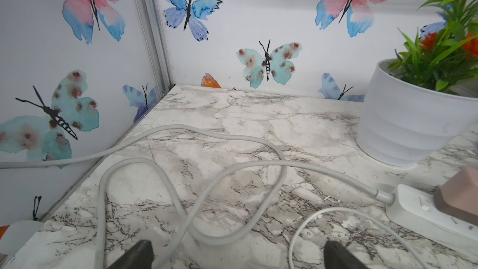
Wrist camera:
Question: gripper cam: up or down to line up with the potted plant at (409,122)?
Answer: Up.

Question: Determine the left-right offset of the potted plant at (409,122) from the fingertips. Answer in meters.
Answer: Right: 0.212 m.

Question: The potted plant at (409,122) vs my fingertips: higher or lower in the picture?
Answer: Higher.

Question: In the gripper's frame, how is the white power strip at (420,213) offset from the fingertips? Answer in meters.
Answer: Right: 0.197 m; down: 0.058 m; forward: 0.078 m.

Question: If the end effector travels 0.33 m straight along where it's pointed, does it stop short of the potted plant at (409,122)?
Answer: No.

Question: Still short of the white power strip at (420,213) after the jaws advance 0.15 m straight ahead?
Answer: No.

